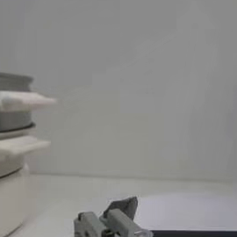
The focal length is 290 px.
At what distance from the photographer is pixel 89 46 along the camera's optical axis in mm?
701

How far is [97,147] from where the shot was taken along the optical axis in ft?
2.363

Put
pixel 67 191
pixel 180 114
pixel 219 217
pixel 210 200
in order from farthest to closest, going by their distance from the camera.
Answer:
pixel 180 114 > pixel 67 191 > pixel 210 200 > pixel 219 217

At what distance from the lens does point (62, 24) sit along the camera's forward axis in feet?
2.321

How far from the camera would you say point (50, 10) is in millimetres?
710

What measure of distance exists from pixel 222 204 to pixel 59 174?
0.418m

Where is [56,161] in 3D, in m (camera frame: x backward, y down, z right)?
(-0.741, 0.107, -0.146)

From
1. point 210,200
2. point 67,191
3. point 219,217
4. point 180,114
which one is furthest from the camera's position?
point 180,114

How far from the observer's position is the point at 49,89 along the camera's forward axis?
728mm

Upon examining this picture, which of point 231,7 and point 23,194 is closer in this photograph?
point 23,194

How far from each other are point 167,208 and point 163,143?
241mm

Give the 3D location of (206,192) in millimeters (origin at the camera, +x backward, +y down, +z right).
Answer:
(-596, 162, 191)

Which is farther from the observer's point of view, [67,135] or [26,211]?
[67,135]

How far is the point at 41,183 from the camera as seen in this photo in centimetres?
67.7

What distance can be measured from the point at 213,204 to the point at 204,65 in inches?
12.95

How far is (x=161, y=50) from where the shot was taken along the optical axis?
67.0 cm

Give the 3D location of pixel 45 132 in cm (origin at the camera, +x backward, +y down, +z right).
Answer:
(-74.0, 3.6, -17.0)

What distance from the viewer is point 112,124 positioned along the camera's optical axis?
70.8 centimetres

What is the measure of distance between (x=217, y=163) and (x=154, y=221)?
0.995 feet

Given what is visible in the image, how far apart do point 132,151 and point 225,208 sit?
289 millimetres

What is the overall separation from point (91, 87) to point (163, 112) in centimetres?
17.8

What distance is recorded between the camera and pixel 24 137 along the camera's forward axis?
423mm
